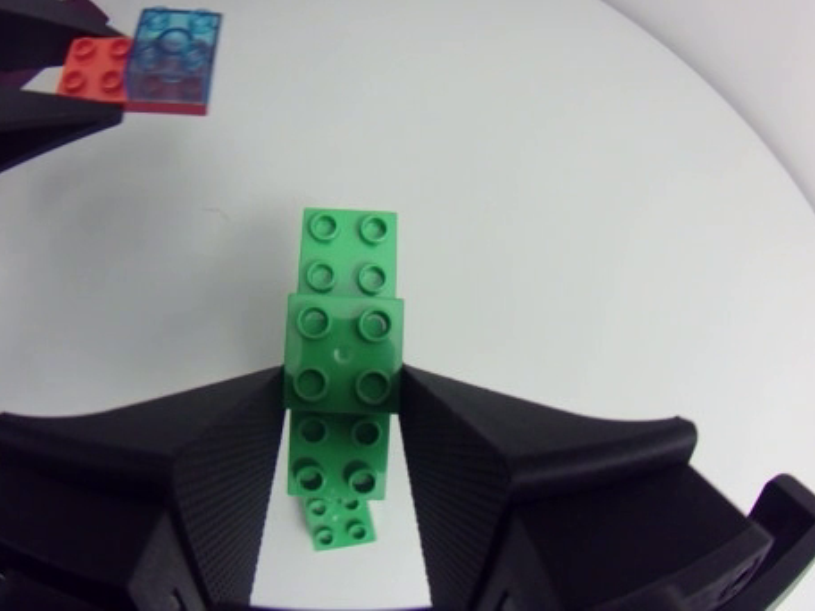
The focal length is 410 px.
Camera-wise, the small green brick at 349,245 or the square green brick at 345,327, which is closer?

The square green brick is closest.

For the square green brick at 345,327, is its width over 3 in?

no

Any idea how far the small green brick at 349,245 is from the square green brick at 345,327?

Best guess: 3.3 cm.

